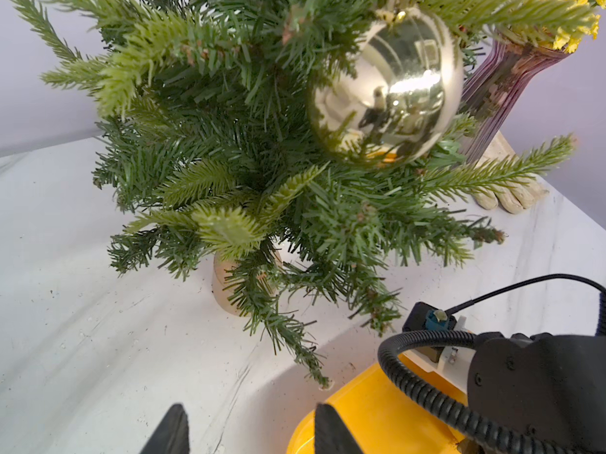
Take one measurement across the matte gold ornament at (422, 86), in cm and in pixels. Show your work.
Physical size ≈ 4.3 cm
Endpoints: (361, 47), (457, 109)
Apparent size = √((457 - 361)² + (109 - 47)²) = 114 px
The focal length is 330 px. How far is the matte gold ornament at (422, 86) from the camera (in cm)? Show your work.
Distance = focal length × physical size / apparent size = 330 × 4.3 / 114 = 12.4 cm
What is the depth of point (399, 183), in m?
0.174
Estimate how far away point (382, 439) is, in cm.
32.9
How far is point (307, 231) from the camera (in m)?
0.154
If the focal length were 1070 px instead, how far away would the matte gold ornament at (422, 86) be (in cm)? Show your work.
Distance = focal length × physical size / apparent size = 1070 × 4.3 / 114 = 40.4 cm
